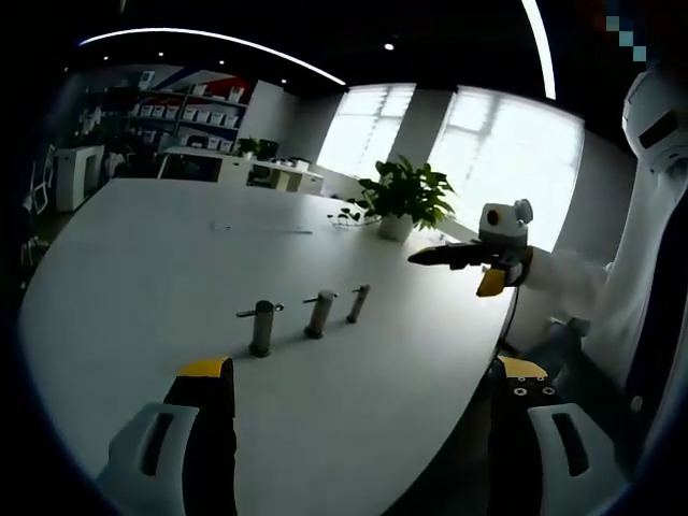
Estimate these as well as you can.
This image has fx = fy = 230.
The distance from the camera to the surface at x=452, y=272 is 835 millimeters.
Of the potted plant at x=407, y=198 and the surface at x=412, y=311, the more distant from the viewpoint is the potted plant at x=407, y=198.
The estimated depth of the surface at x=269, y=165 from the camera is 2942 millimeters.
